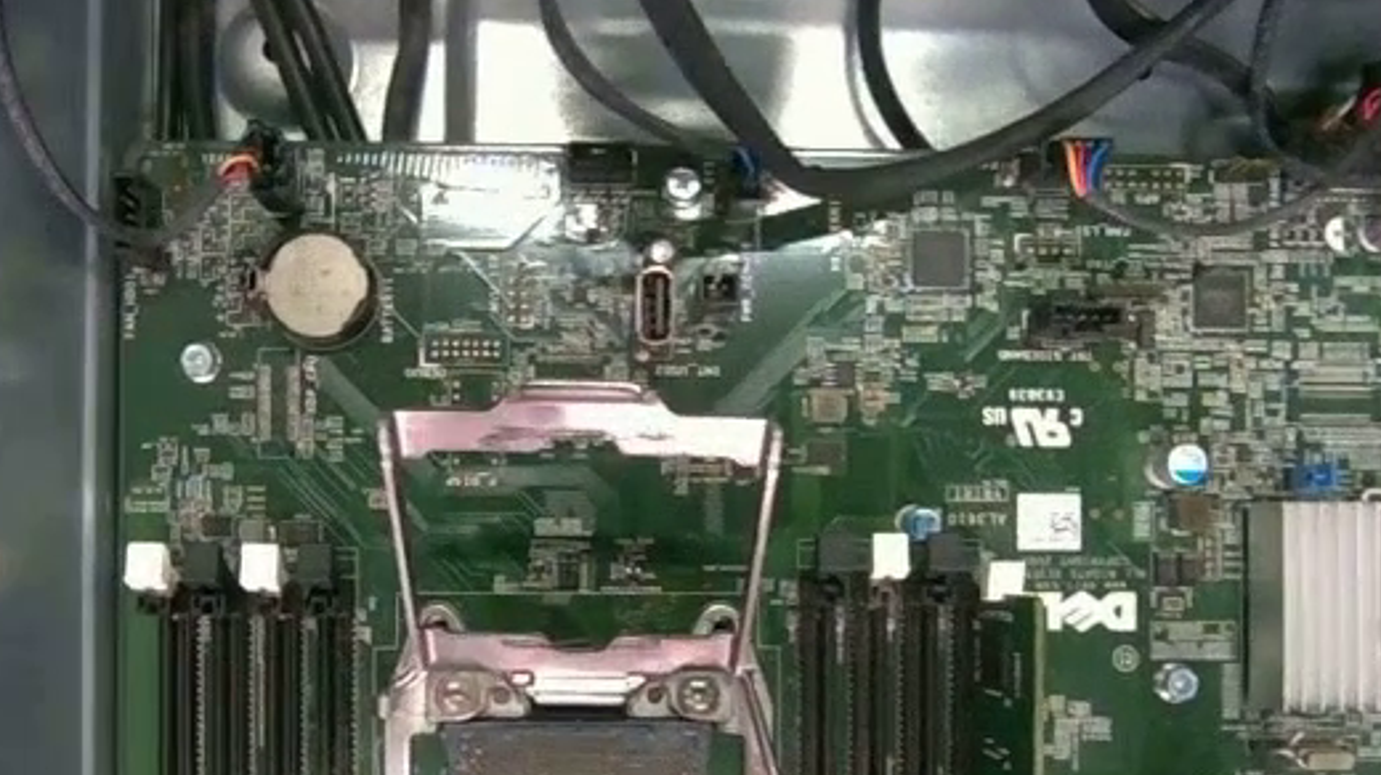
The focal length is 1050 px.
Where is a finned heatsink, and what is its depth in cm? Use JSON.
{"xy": [1369, 593], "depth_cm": 20.5}
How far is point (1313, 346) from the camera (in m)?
0.217
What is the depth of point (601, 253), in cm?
21.2
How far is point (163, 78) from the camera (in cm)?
22.3
